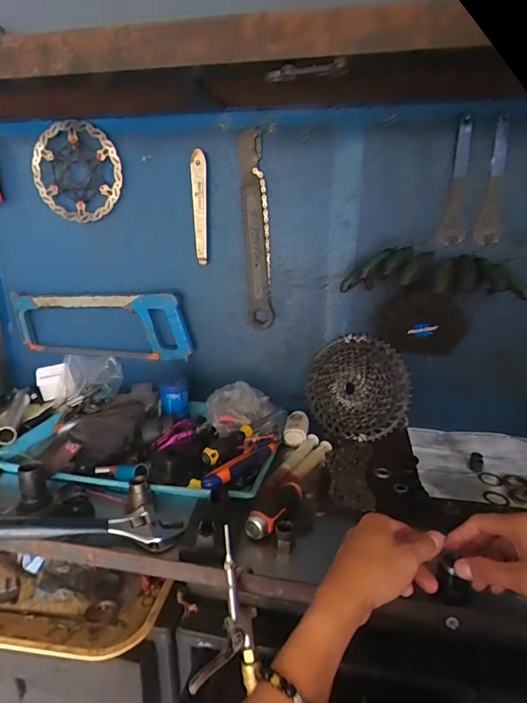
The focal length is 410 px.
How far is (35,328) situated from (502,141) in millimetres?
948

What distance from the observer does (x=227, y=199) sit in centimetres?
74.7

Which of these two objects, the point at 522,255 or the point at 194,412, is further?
the point at 194,412

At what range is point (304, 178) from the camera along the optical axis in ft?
2.346

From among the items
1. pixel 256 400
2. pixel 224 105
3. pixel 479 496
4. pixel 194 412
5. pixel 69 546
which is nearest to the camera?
pixel 69 546

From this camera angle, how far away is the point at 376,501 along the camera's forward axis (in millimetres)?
594

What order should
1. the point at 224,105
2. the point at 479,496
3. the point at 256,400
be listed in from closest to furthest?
the point at 479,496 → the point at 224,105 → the point at 256,400

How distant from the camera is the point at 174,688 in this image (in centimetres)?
55.0

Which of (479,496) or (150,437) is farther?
(150,437)

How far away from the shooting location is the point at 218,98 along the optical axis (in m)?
0.682

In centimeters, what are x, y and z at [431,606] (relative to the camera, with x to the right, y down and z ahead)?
(17.1, 25.9, 42.0)

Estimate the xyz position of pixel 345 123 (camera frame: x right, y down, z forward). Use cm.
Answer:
(13.4, -37.1, 67.2)

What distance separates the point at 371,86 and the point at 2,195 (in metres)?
0.730

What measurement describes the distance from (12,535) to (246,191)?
619 millimetres

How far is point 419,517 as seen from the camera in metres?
0.575

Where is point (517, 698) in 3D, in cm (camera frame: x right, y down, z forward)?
(28.4, 38.8, 46.2)

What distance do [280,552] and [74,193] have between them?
731 millimetres

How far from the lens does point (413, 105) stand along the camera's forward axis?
630mm

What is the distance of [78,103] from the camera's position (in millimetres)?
748

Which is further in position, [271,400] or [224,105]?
[271,400]

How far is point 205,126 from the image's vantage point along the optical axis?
2.330ft

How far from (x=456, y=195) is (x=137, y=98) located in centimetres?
56.4

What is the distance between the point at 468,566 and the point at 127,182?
0.800 metres
